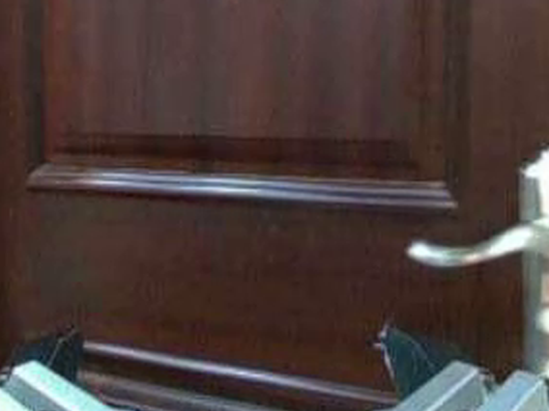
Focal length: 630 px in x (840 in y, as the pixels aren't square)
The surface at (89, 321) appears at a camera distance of 65cm.
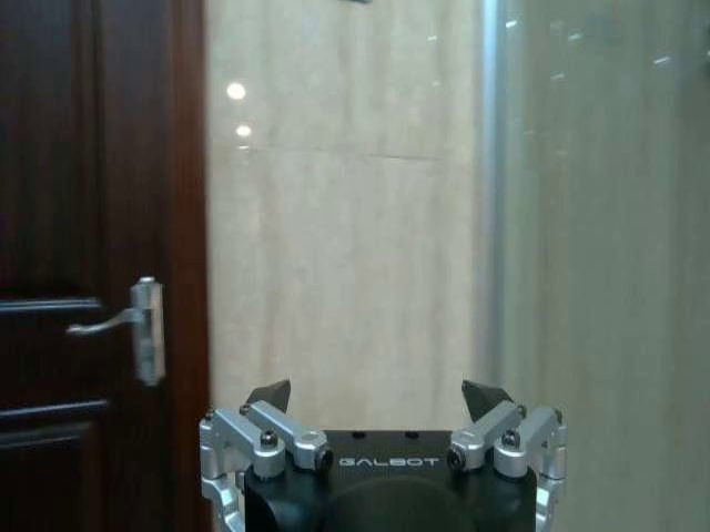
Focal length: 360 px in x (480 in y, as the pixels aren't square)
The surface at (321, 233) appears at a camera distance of 66cm.
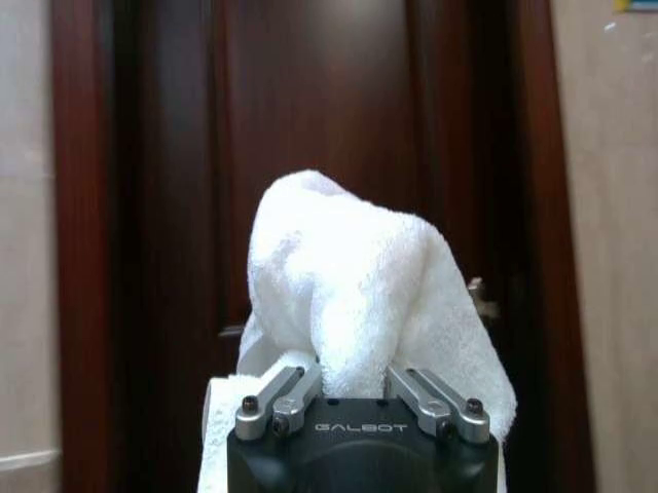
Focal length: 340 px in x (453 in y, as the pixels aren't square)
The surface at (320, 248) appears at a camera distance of 20cm.
